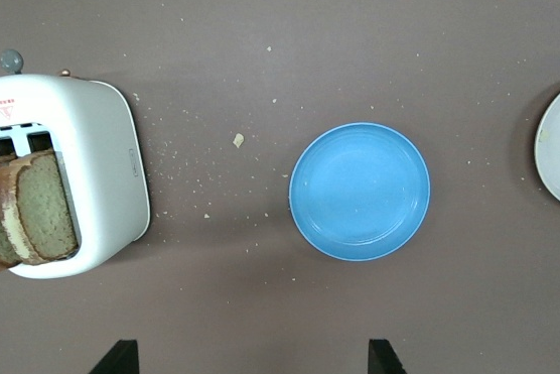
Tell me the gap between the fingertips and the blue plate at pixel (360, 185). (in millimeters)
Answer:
429 millimetres.
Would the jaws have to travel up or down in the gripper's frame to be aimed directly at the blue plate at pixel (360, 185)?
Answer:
Up.
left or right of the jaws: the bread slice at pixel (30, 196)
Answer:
Left.
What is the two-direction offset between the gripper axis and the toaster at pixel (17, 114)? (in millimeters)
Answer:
259 millimetres left, 129 millimetres up.
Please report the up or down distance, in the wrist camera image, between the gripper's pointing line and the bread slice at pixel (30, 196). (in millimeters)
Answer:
48 millimetres up.
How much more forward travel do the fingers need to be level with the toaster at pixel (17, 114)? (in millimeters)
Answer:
245 millimetres.
